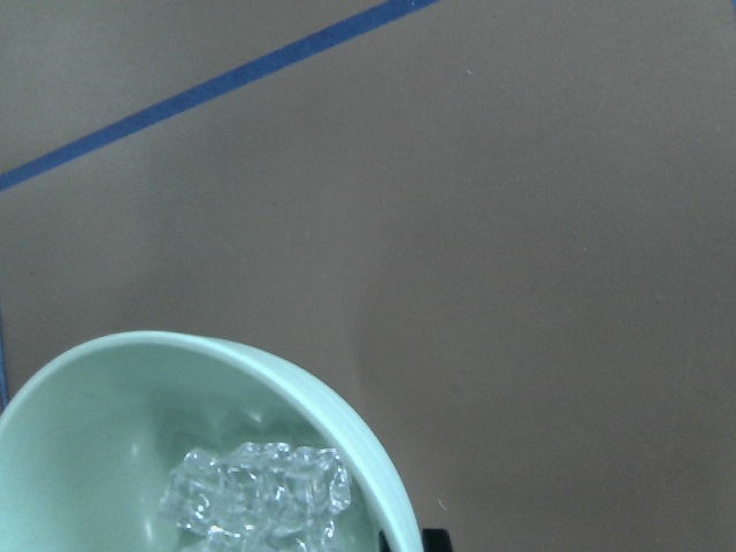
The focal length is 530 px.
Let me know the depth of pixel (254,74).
26.1 centimetres

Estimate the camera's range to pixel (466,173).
22.3 centimetres

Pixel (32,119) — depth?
31.5 centimetres

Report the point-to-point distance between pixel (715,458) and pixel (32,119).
38.1 centimetres

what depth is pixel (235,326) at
26.0 centimetres

